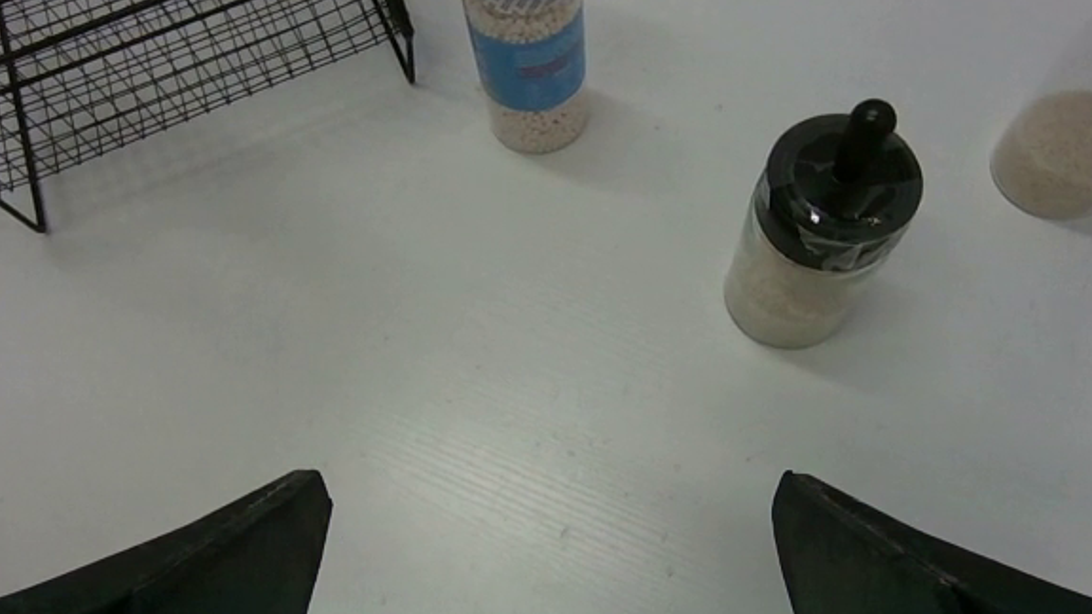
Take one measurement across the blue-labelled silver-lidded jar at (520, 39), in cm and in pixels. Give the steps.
Real size ≈ 5.4 cm
Edge pixels: (472, 43), (582, 36)
Size in the image = √((582 − 472)² + (43 − 36)²) = 110 px
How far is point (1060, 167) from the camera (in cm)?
37.0
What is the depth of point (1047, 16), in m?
0.441
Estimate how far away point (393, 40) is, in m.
0.463
